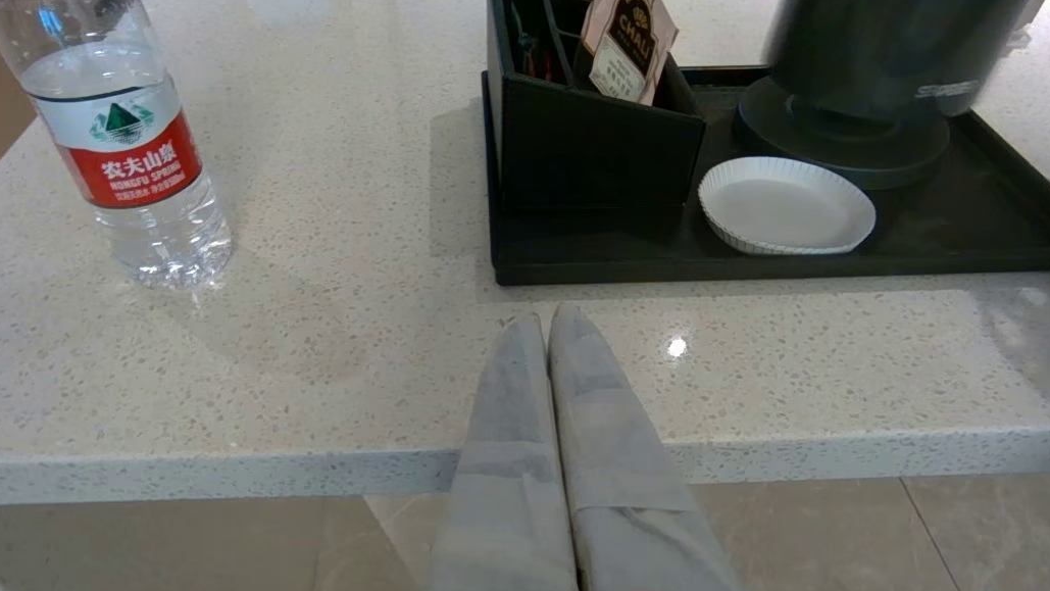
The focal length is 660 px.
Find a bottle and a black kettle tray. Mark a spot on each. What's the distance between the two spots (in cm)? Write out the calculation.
Bottle: pixel (78, 43), depth ≈ 27.2 cm
Black kettle tray: pixel (985, 218), depth ≈ 41.2 cm
Difference in the image plane ≈ 48.4 cm
Depth difference = 41.2 - 27.2 = 14.0 cm
Total distance = √(difference in the image plane² + depth difference²) = √(48.4² + 14.0²) = 50.4 cm
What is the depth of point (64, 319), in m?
0.36
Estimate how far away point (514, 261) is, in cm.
38.1
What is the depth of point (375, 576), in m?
1.17
